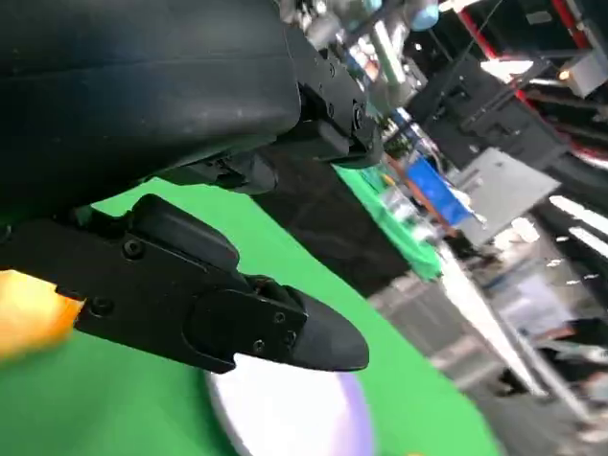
**Question:** Distance from pixel (352, 376) to pixel (300, 172)? Give it in cm. No need to be exact.
**Answer:** approx 71cm

**Question:** Distance from pixel (474, 300) to pixel (442, 425)? Give it in cm. No need to be exact.
**Answer:** approx 114cm

**Question:** Distance from pixel (534, 201) to pixel (454, 195)? Give it in cm. No need to be exact.
**Answer:** approx 41cm

**Question:** Is it pixel (474, 300) or pixel (300, 172) that's closer to the camera?
**Answer:** Pixel (300, 172), I think.

**Question:** What's the camera depth reading for pixel (442, 425)? Give it in cm. No need to be exact.
**Answer:** 57cm or so.

